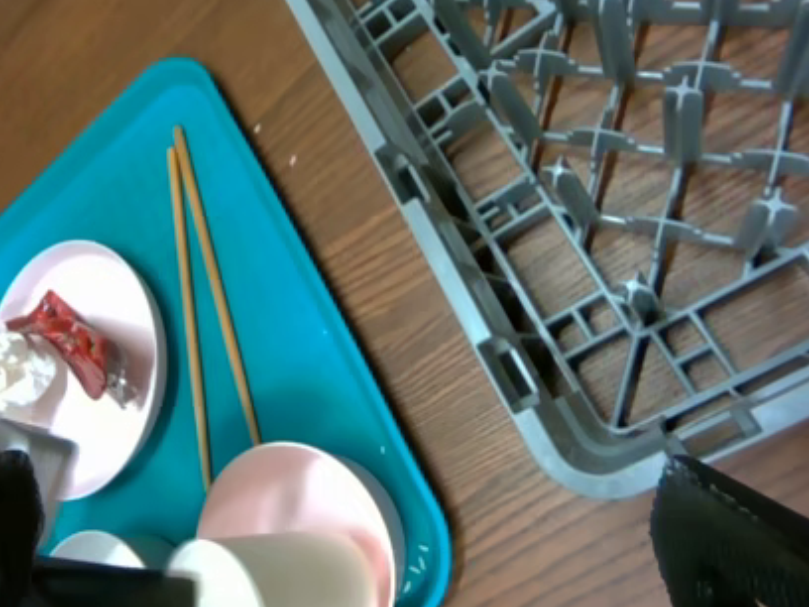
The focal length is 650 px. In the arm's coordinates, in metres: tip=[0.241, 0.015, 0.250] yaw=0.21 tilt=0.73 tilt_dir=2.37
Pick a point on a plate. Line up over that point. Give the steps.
Plate: pixel (284, 490)
Going straight down, the gripper lands at: (540, 412)
Error right in the picture ≈ -0.152 m
Error up in the picture ≈ -0.054 m
Picture right, in the arm's axes = (cos(yaw), sin(yaw)) = (cos(0.21), sin(0.21)) = (0.978, 0.208)
Picture up, in the arm's axes = (-sin(yaw), cos(yaw)) = (-0.208, 0.978)
Move = error right × picture right + error up × picture up = -0.152 × (0.978, 0.208) + (-0.054) × (-0.208, 0.978) = (-0.137, -0.084) m
New position = tip + move = (0.241, 0.015) + (-0.137, -0.084) = (0.104, -0.069) m
Length of the move = √((-0.137)² + (-0.084)²) = 0.161 m
Lined up already (within 0.02 m)? 0.161 ≥ 0.02, so no
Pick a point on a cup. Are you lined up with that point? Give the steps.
Cup: pixel (294, 572)
Going straight down, the gripper lands at: (540, 412)
Error right in the picture ≈ -0.112 m
Error up in the picture ≈ -0.076 m
Picture right, in the arm's axes = (cos(yaw), sin(yaw)) = (cos(0.21), sin(0.21)) = (0.978, 0.208)
Picture up, in the arm's axes = (-sin(yaw), cos(yaw)) = (-0.208, 0.978)
Move = error right × picture right + error up × picture up = -0.112 × (0.978, 0.208) + (-0.076) × (-0.208, 0.978) = (-0.094, -0.098) m
New position = tip + move = (0.241, 0.015) + (-0.094, -0.098) = (0.147, -0.083) m
Length of the move = √((-0.094)² + (-0.098)²) = 0.136 m
Lined up (within 0.02 m)? 0.136 ≥ 0.02, so no
